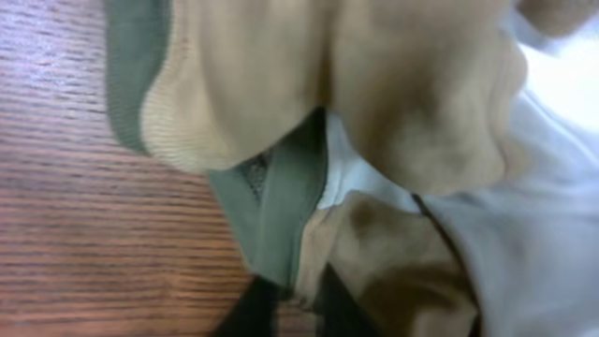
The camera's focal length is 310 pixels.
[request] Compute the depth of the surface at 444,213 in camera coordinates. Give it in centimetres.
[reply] 11.1 centimetres
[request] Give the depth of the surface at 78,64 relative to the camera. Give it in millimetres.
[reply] 81 millimetres
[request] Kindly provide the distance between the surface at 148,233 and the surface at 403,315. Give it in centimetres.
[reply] 9.5 centimetres
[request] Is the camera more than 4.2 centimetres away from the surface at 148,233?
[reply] Yes
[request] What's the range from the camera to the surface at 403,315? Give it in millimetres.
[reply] 114 millimetres
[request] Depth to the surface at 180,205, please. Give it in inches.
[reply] 3.7 inches
